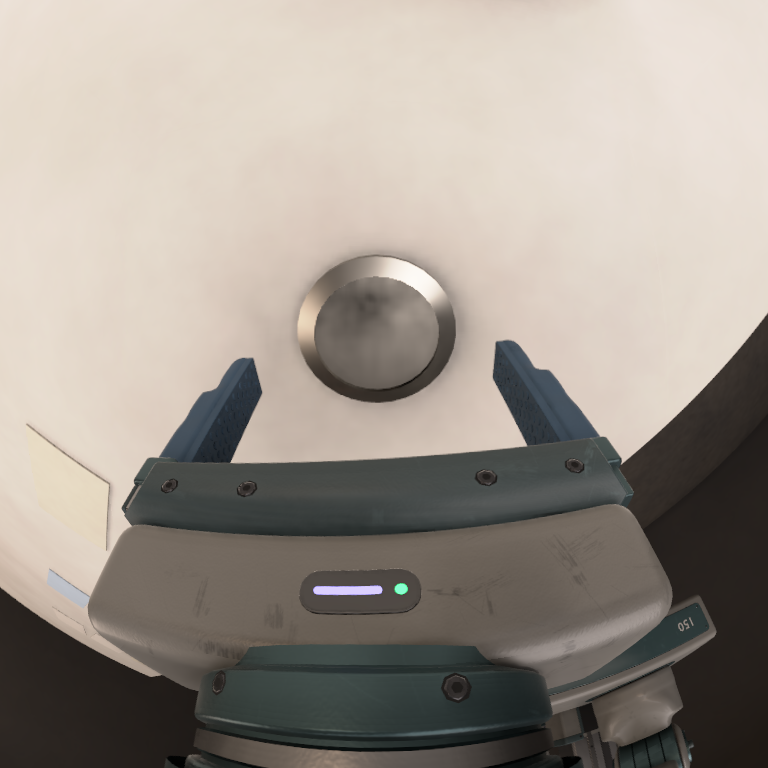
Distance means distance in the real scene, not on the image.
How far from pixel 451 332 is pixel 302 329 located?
0.084 meters

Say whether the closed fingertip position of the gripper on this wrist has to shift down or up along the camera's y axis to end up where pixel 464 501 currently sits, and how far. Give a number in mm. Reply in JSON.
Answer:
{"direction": "down", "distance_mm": 30}

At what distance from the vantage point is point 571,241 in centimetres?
17.7

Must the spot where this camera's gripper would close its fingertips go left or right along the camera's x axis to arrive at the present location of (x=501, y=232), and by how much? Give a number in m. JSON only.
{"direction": "right", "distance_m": 0.068}

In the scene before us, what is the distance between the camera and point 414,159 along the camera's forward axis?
15.7 centimetres

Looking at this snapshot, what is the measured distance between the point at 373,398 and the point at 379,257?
86 mm

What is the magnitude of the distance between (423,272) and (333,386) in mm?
86

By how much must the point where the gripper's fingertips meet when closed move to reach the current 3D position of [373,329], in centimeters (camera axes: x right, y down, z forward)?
(-0.2, -2.3, 3.5)

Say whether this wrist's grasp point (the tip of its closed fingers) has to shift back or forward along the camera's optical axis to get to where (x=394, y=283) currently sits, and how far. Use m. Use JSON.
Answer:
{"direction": "forward", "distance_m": 0.022}

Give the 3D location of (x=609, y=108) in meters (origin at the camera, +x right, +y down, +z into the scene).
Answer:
(0.128, -0.156, 0.133)

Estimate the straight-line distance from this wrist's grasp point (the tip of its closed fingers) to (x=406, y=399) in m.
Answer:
0.071

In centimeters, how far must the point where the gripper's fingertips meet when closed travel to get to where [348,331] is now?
4.4

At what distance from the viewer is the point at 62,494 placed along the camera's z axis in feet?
0.955

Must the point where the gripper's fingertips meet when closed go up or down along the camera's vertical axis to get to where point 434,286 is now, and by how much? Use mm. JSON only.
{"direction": "up", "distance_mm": 44}

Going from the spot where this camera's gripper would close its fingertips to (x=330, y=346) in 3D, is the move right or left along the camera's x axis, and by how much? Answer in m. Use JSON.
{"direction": "left", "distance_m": 0.026}

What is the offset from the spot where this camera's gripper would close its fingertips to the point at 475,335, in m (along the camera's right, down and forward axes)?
(0.059, -0.021, 0.044)

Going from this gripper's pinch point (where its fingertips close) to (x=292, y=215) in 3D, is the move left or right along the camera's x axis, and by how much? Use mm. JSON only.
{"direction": "left", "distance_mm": 44}

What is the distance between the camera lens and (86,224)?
0.522 feet

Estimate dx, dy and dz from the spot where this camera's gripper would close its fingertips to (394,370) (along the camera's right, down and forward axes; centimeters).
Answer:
(1.1, 0.0, 4.8)

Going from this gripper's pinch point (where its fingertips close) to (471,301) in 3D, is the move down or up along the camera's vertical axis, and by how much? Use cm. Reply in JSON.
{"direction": "up", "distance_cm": 3.9}
